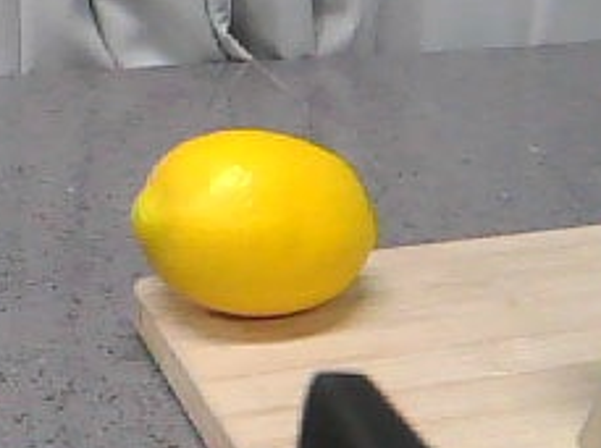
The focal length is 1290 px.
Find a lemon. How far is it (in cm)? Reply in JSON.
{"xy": [250, 221], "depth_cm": 41.6}
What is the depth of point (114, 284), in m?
0.517
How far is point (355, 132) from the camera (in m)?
0.697
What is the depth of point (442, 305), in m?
0.465
